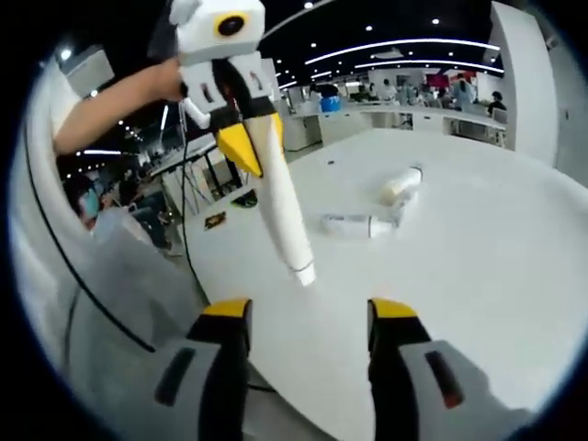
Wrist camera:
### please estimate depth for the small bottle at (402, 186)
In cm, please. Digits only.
34.5

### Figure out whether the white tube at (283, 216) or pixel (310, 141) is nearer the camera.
white tube at (283, 216)

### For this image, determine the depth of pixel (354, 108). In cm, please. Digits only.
278.0

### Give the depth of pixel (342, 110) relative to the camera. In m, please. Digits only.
2.804

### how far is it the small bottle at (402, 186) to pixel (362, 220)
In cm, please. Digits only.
13.4

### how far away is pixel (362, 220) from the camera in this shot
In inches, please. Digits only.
11.4

